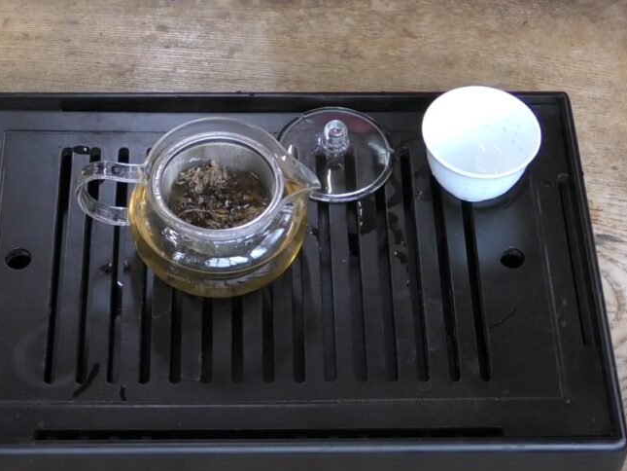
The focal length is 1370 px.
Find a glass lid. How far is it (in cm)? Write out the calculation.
Location: (340, 152)
Endpoints: (293, 121), (384, 182)
Apparent size = √((384 − 293)² + (182 − 121)²) = 110 px
Real size ≈ 6.7 cm
Distance from the camera = focal length × real size / apparent size = 1370 × 6.7 / 110 = 83.4 cm
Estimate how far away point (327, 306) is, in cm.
79.4
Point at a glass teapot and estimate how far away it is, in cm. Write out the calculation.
Location: (198, 243)
Endpoints: (76, 193), (305, 218)
Apparent size = √((305 − 76)² + (218 − 193)²) = 230 px
Real size ≈ 13.0 cm
Distance from the camera = focal length × real size / apparent size = 1370 × 13.0 / 230 = 77.4 cm
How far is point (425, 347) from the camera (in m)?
0.778
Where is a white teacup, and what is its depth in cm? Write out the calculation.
Location: (479, 141)
Endpoints: (427, 147), (539, 134)
Apparent size = √((539 − 427)² + (147 − 134)²) = 113 px
Real size ≈ 6.9 cm
Distance from the camera = focal length × real size / apparent size = 1370 × 6.9 / 113 = 83.7 cm
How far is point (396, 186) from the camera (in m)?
0.824
